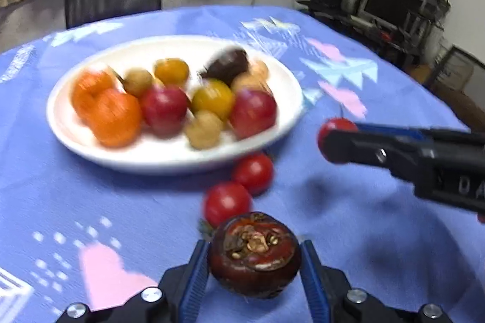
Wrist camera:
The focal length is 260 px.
> Planning a pinch grasp: is the dark brown round fruit located at (254, 253) narrower than the 9.2 cm finger gap? Reply YES or NO.
YES.
> Do you think the tomato located at (226, 199) or the dark brown round fruit located at (254, 253) is closer to the camera?
dark brown round fruit
